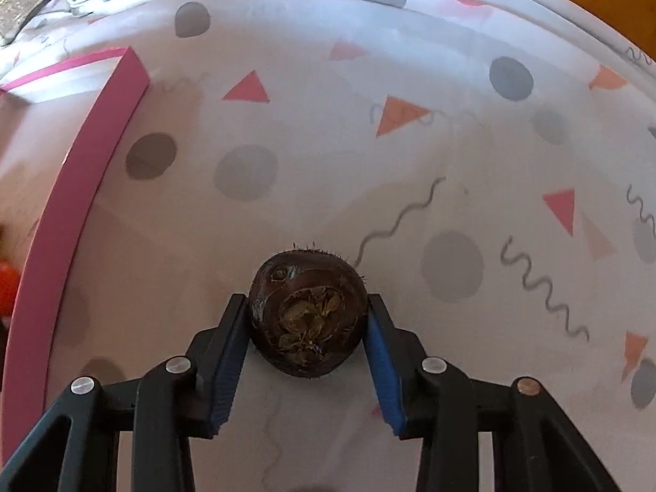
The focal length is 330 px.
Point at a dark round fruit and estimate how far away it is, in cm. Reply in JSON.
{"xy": [307, 296], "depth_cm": 10.1}
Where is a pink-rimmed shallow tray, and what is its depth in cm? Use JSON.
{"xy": [33, 158], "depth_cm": 17.1}
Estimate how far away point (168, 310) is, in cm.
12.6
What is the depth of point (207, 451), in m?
0.10
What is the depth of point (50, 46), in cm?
23.5
